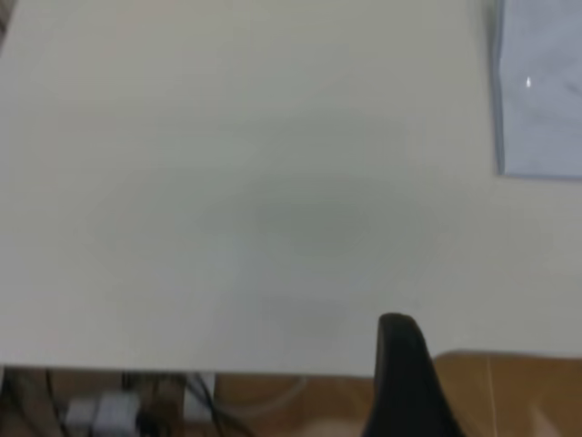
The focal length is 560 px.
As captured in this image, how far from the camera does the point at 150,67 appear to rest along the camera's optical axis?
0.570 meters

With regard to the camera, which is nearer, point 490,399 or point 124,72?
point 124,72

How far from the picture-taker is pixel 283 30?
59.0 centimetres

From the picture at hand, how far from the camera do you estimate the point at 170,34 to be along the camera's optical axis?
0.586 metres

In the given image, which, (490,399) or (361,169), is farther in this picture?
(490,399)

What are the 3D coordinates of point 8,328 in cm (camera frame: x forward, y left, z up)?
(46.8, 24.0, -8.6)

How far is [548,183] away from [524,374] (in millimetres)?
847

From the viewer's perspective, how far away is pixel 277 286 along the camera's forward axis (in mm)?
486

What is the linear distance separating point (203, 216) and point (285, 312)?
117 millimetres

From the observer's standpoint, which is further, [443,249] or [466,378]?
[466,378]

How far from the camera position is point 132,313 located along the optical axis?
47.4 cm

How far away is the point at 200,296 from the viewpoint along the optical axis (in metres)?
0.481

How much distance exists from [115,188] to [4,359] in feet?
0.560

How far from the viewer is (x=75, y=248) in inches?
19.51

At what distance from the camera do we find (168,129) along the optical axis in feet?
1.779

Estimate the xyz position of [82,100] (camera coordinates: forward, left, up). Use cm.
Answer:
(55.3, 21.1, 12.3)

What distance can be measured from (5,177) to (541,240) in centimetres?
49.3

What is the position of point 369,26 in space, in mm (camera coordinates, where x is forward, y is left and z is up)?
(594, -77, 210)

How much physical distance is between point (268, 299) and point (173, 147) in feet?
0.578

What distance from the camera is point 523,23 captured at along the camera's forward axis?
1.891ft

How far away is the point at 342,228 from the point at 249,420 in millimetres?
897
